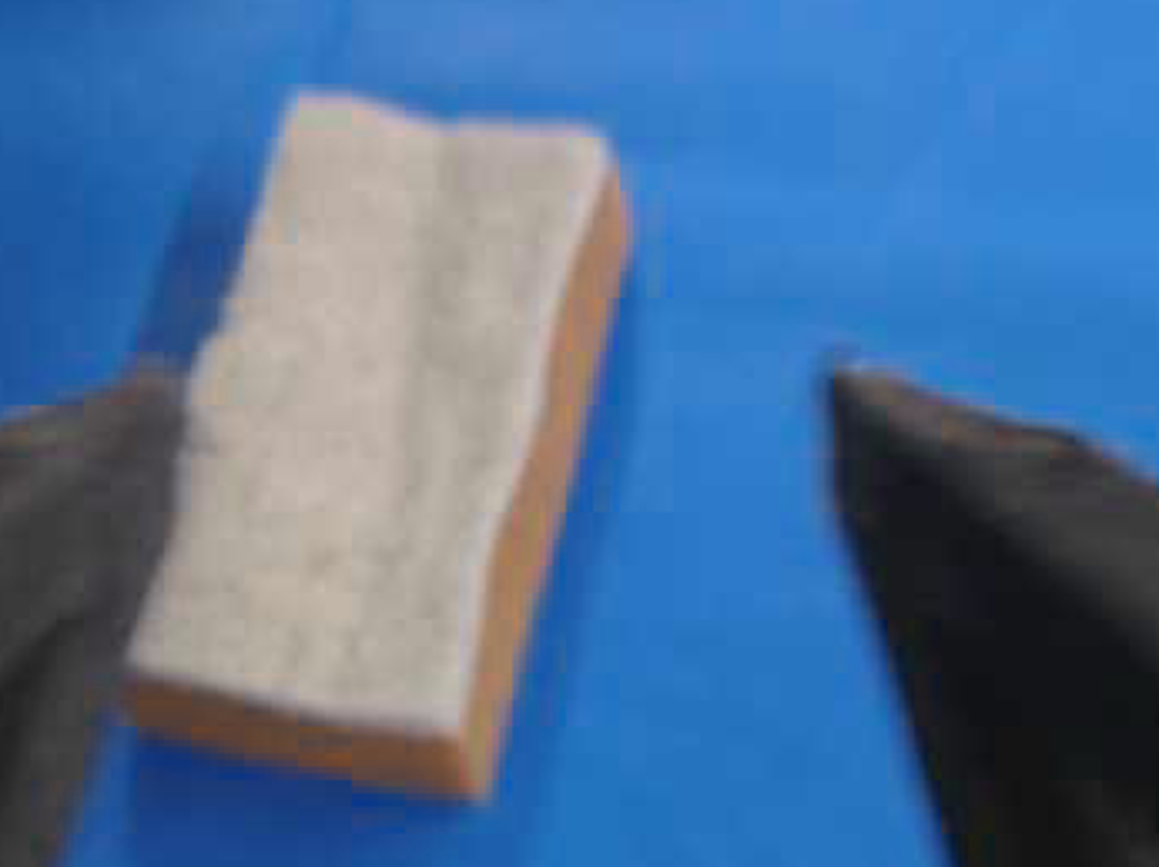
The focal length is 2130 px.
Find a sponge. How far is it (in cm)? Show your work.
Pixel: (386, 426)
Edges: (301, 768), (454, 126)
Span in the image = √((454 - 301)² + (768 - 126)²) = 660 px
Real span ≈ 9.4 cm
Distance = focal length × real span / span in the image = 2130 × 9.4 / 660 = 30.3 cm
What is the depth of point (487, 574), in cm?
27.1
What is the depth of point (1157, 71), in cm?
35.5
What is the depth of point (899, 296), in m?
0.336
